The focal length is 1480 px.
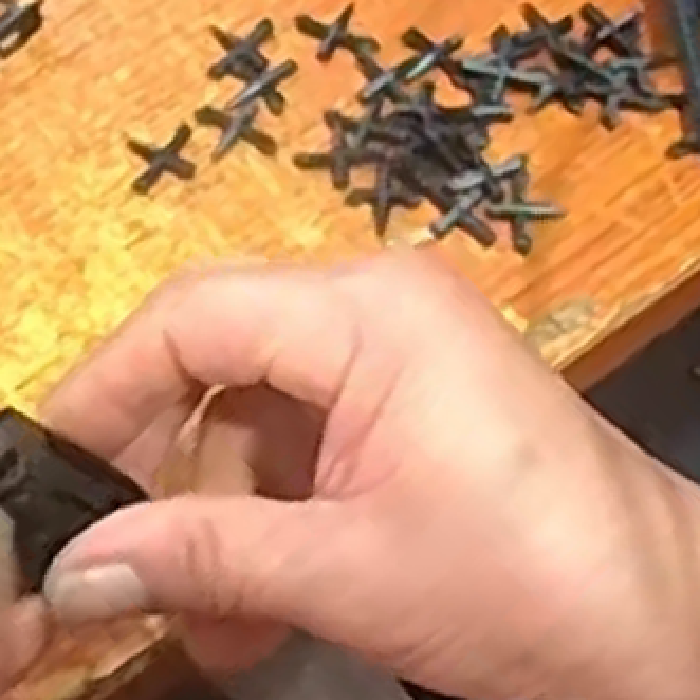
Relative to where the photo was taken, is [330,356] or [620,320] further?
[620,320]

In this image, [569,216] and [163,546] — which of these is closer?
[163,546]

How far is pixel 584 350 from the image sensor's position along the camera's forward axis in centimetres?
37.2

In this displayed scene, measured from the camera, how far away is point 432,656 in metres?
0.260

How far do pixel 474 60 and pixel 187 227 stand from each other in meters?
0.094

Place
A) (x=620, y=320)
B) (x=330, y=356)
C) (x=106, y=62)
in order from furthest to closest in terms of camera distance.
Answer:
(x=106, y=62) > (x=620, y=320) > (x=330, y=356)

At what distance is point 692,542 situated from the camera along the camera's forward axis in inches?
10.34

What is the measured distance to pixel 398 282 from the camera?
0.265 meters

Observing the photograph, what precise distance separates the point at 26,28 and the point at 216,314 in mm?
186

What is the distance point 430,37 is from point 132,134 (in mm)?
89

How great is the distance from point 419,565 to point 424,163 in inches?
6.47

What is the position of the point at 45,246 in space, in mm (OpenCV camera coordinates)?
(-79, -27, 386)

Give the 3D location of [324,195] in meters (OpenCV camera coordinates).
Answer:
(-0.007, -0.041, 0.392)

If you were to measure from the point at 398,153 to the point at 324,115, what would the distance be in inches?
0.95

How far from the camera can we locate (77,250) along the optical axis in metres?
0.386

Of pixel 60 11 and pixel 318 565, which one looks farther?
pixel 60 11

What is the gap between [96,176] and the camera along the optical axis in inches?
15.59

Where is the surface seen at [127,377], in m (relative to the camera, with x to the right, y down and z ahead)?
(-0.041, 0.005, 0.277)

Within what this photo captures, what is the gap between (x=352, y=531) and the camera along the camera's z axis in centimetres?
25.7

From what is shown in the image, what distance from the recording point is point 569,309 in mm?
377

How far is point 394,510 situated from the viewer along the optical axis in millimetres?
255

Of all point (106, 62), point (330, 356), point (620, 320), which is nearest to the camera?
point (330, 356)

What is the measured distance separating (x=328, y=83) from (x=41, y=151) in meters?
0.080
